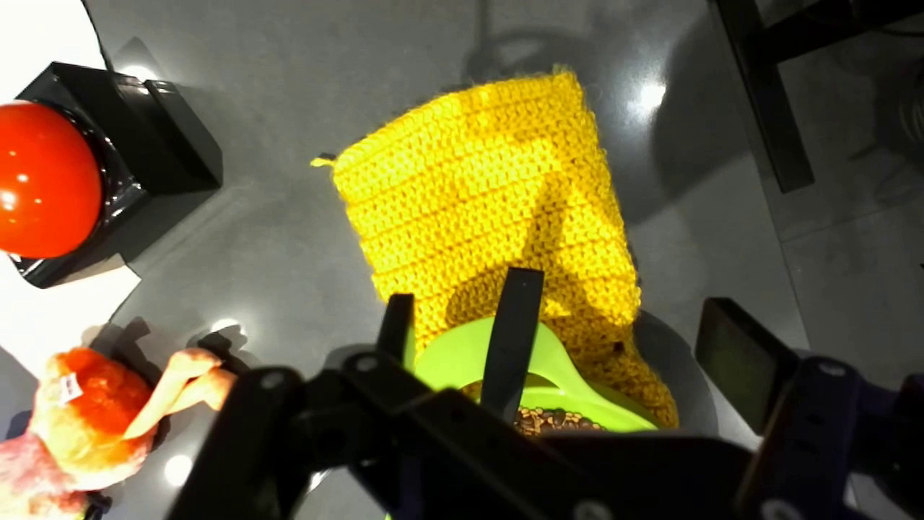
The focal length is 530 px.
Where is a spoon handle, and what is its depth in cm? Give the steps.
Location: (515, 340)
Edge pixels: (489, 339), (532, 349)
Size in pixels = sqrt((532 - 489)^2 + (349 - 339)^2) = 44 px
Actual size: about 2.1 cm
Depth = focal length * actual size / size in pixels = 530 * 2.1 / 44 = 25.3 cm
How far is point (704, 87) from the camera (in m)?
0.327
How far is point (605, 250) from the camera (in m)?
0.329
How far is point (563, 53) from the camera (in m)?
0.335
